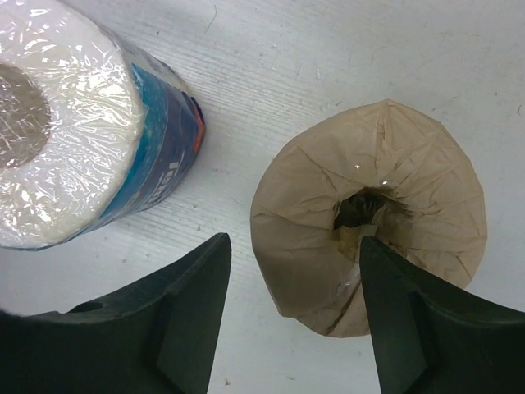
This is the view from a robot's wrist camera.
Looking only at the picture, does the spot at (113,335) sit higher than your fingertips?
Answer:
no
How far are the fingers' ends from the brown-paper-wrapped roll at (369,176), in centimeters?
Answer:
4.1 cm
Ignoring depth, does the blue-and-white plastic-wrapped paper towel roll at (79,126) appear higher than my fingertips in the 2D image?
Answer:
yes
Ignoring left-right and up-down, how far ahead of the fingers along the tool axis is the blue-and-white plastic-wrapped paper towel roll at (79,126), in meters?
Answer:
0.029 m
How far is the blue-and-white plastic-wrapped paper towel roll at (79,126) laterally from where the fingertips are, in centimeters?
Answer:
left: 8.5 cm
